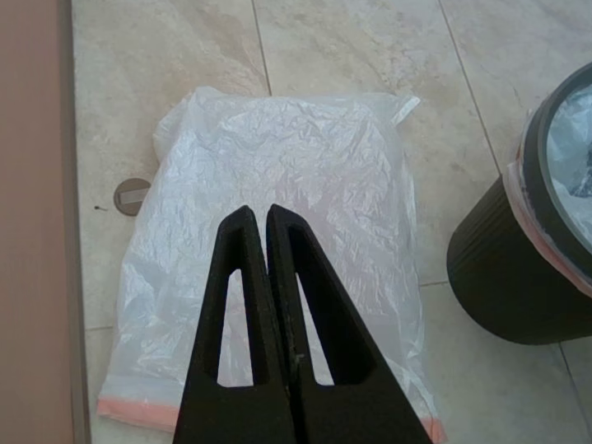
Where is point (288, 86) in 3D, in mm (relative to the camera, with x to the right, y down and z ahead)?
(-15, -209, 844)

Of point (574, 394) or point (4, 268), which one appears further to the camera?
point (574, 394)

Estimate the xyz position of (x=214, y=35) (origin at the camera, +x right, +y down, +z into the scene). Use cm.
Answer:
(-13.4, -30.0, 86.8)

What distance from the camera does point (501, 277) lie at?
2.036 feet

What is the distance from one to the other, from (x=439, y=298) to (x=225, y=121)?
0.363 metres

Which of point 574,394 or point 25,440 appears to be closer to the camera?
point 25,440

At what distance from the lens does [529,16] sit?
950mm

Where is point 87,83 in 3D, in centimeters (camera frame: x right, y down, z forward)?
(-31.9, -21.3, 79.3)

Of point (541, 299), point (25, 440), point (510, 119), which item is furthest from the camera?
point (510, 119)

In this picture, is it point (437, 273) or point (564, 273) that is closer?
point (564, 273)

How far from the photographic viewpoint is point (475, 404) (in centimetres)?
69.2

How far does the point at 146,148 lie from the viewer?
2.492 feet

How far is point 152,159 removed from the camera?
75.4 cm

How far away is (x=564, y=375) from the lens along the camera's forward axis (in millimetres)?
723

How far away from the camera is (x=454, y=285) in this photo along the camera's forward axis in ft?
2.413

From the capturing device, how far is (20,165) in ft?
1.648

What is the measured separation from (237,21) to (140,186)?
1.124 feet

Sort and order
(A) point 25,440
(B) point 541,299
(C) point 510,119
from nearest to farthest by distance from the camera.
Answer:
(A) point 25,440, (B) point 541,299, (C) point 510,119

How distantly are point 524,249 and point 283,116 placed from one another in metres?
0.319

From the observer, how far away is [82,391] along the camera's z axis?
572 mm

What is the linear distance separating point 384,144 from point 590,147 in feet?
0.726

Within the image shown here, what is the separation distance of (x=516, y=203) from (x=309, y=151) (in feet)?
0.889

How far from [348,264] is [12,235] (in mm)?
364
